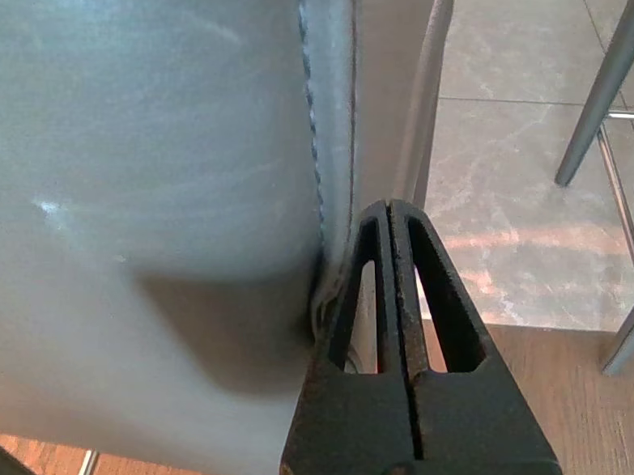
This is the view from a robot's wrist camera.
- Range to the spot at pixel 595,463? (Unit: cm)
= 73.6
- Range to the spot at pixel 534,38? (Unit: cm)
= 139.4
- Range to the spot at pixel 456,103? (Unit: cm)
= 124.2
- Range to the spot at pixel 546,305? (Unit: cm)
= 89.5
- Range to the spot at pixel 525,41? (Unit: cm)
= 138.5
- Range to the spot at pixel 447,175? (Unit: cm)
= 110.0
